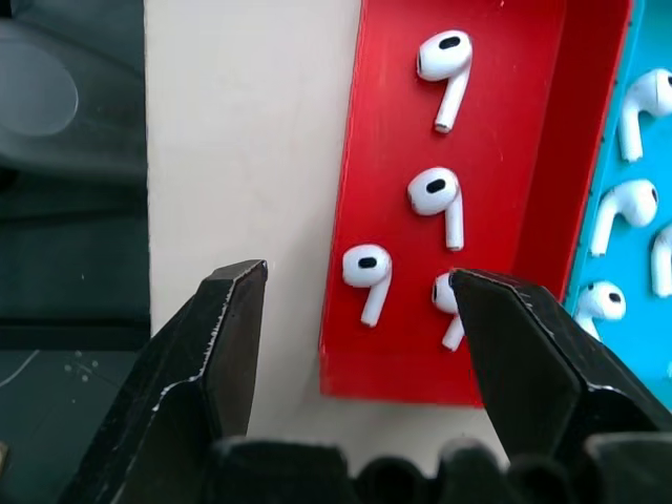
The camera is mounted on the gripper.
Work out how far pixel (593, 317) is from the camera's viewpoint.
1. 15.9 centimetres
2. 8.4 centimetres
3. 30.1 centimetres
1
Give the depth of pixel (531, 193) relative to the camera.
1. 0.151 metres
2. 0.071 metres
1
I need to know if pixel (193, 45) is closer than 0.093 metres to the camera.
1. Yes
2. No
2
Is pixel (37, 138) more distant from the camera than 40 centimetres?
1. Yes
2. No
2
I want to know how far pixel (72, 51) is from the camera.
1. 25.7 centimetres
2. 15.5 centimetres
1
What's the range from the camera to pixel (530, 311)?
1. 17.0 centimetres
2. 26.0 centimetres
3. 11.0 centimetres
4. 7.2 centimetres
4
